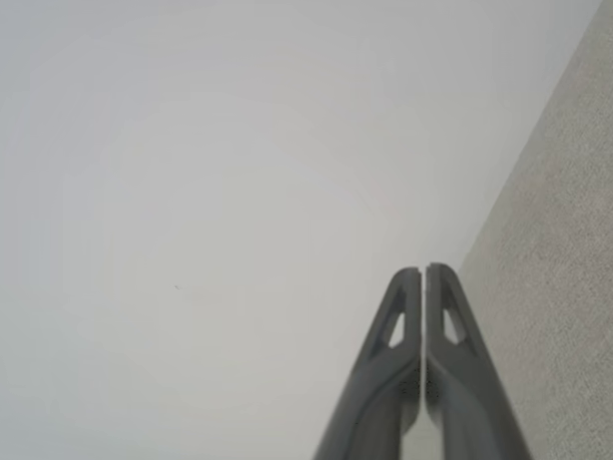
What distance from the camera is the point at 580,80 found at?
0.312 m

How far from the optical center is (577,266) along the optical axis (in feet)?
0.840

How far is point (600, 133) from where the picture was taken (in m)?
0.265

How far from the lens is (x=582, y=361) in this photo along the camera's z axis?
23.4 cm

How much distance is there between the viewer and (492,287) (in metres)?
0.373

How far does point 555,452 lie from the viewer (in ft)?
0.792

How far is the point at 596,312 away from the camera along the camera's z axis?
230mm

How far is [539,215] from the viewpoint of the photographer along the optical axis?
1.051 feet

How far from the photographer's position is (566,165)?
30.1 centimetres
